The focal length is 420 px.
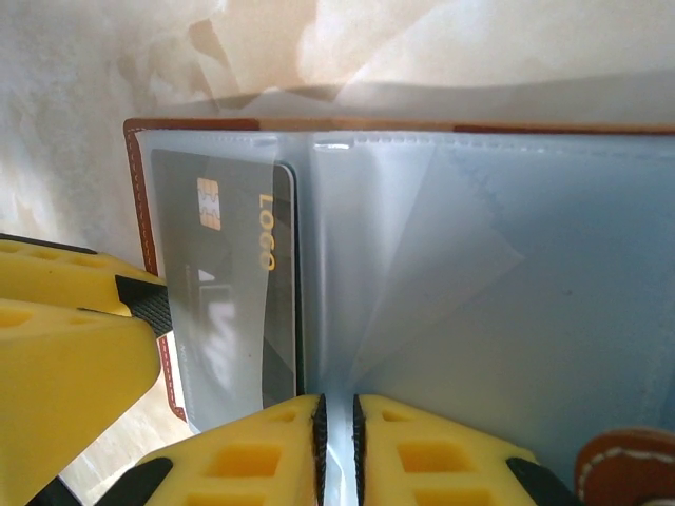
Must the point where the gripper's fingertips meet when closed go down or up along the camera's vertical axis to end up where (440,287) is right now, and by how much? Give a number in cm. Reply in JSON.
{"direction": "up", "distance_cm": 3.0}

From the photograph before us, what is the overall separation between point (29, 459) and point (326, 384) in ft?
0.190

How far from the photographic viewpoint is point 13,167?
195mm

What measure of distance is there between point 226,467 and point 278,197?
2.13 inches

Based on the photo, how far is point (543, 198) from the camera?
6.1 centimetres

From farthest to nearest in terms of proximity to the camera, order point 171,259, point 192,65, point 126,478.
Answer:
point 171,259, point 192,65, point 126,478

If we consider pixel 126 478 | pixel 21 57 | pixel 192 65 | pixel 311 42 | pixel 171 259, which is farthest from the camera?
pixel 21 57

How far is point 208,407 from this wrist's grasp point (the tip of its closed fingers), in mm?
56

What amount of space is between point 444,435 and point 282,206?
5.6 cm

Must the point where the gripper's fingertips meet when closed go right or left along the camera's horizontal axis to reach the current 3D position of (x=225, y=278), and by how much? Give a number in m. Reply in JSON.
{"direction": "left", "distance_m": 0.031}

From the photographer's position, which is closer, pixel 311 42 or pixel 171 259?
pixel 311 42

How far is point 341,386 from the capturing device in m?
0.095

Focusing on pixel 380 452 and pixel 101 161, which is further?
pixel 101 161

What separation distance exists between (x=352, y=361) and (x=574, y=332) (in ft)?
0.150

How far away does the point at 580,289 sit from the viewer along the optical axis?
0.200 ft

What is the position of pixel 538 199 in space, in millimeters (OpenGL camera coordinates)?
(30, 9, -62)

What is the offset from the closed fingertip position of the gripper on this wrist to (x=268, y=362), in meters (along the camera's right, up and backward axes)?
(-0.018, 0.008, -0.013)

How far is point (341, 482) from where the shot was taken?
98mm

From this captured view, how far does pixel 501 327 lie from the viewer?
7.0 cm

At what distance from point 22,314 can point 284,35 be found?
77 millimetres

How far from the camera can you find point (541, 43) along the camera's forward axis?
0.058 m

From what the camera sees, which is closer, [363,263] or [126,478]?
[126,478]

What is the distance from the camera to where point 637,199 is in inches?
2.09

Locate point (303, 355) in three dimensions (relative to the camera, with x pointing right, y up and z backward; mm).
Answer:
(-8, -24, -100)

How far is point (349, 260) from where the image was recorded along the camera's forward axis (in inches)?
3.43

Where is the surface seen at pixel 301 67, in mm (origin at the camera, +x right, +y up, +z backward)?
(-7, 38, -83)

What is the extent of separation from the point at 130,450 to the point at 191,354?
0.375 ft
